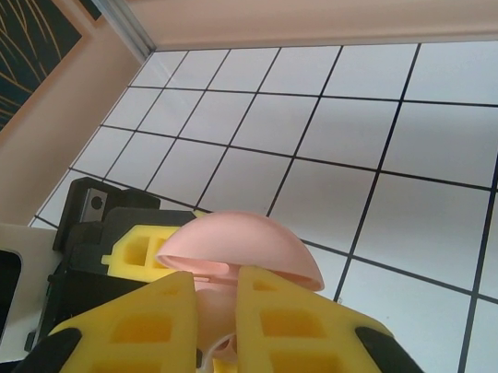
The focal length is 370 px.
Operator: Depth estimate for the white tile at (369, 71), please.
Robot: About 0.475 meters from the camera.
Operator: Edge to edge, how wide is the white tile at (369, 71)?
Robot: 0.091 meters
